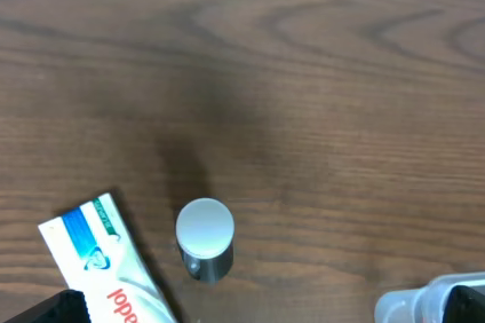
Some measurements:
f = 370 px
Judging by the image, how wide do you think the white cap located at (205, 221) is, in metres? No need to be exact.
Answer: around 0.03 m
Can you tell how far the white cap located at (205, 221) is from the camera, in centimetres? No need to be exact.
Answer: around 19 cm
